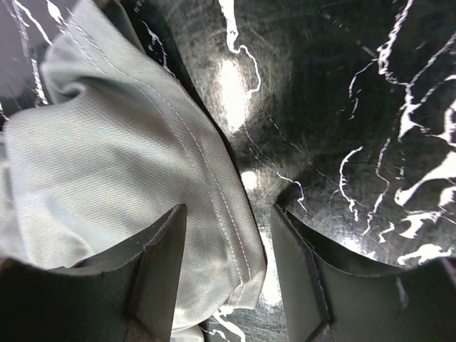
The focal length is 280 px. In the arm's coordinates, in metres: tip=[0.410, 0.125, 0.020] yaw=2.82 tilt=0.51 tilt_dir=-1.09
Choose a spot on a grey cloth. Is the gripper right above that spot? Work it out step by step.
Grey cloth: pixel (98, 162)
Going straight down, the gripper lands at: (232, 202)
Gap right in the image ≈ -0.063 m
Gap up in the image ≈ 0.028 m
Image right, in the arm's axes = (cos(yaw), sin(yaw)) = (cos(2.82), sin(2.82)) = (-0.949, 0.316)
Image up, in the arm's axes = (-sin(yaw), cos(yaw)) = (-0.316, -0.949)
Move = gap right × image right + gap up × image up = -0.063 × (-0.949, 0.316) + 0.028 × (-0.316, -0.949) = (0.051, -0.046) m
New position = tip + move = (0.410, 0.125) + (0.051, -0.046) = (0.461, 0.079) m
Length of the move = √(0.051² + (-0.046)²) = 0.069 m
Lined up (within 0.02 m)? 0.069 ≥ 0.02, so no
